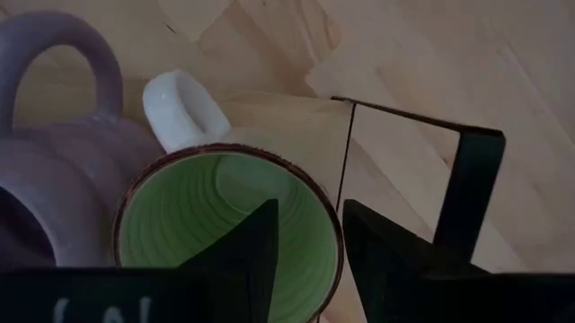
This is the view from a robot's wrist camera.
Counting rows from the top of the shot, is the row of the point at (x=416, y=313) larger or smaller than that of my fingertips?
The row number is larger for the point at (x=416, y=313).
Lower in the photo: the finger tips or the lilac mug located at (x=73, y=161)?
The finger tips are lower in the photo.
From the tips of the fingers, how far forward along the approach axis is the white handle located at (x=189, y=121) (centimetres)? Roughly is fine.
Roughly 2 cm ahead of the tips.
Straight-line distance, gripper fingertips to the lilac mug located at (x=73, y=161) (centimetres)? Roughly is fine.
approx 10 cm
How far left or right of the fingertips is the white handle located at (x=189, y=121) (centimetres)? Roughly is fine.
5 cm left or so.
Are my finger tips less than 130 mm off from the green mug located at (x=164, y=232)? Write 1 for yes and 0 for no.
1
